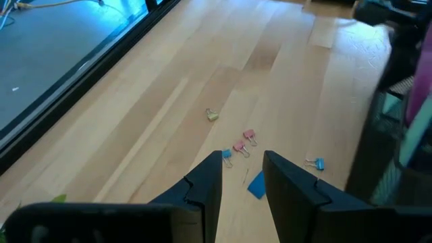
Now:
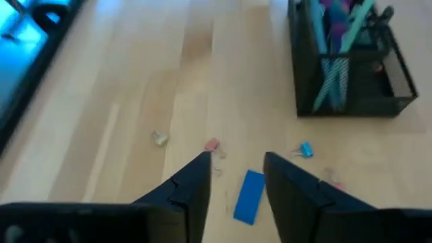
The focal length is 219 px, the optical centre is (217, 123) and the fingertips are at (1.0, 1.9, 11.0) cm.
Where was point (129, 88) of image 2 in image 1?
[199, 71]
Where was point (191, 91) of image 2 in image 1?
[246, 90]
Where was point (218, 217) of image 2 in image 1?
[236, 186]
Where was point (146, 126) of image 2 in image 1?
[203, 103]
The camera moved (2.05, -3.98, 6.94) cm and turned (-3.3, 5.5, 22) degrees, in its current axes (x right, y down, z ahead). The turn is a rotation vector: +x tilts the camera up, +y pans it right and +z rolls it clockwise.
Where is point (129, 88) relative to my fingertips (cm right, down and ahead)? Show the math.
Match in image 1: (199, 71)
Lens distortion: small
With the camera's turn undone = (199, 71) rotated by (3.3, -5.5, -22) degrees = (156, 72)
Shift in x = 156 - 129 = 27 px
Pixels from centre = 156 - 217 = -61 px
Depth = (focal length * move right - pixels from centre * move ahead) / shift = (219 * 2.05 - (-61) * 6.94) / 27 = (448.95 - (-423.34)) / 27 = 872.29 / 27 = 32.3 cm
Right of the camera = (x - centre x) * depth / focal length = (129 - 217) * 32.3 / 219 = -13.0 cm
Down from the camera = (y - centre y) * depth / focal length = (88 - 123) * 32.3 / 219 = -5.2 cm
From the fingertips = (right, down, depth) - fingertips = (-13.0, -5.2, 32.3) - (1.0, 1.9, 11.0) = (-14.0, -7.1, 21.3) cm
Between the fingers? no
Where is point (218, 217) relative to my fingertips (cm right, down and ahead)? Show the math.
Match in image 1: (236, 186)
Lens distortion: small
With the camera's turn undone = (236, 186) rotated by (3.3, -5.5, -22) degrees = (235, 165)
Shift in y = 165 - 217 = -52 px
Pixels from centre = 165 - 123 = 42 px
Depth = (focal length * move down - pixels from centre * move ahead) / shift = (219 * (-3.98) - 42 * 6.94) / (-52) = (-871.62 - 291.48) / (-52) = -1163.1 / (-52) = 22.4 cm
Right of the camera = (x - centre x) * depth / focal length = (218 - 217) * 22.4 / 219 = 0.1 cm
Down from the camera = (y - centre y) * depth / focal length = (217 - 123) * 22.4 / 219 = 9.6 cm
From the fingertips = (right, down, depth) - fingertips = (0.1, 9.6, 22.4) - (1.0, 1.9, 11.0) = (-0.9, 7.7, 11.4) cm
Between the fingers? no
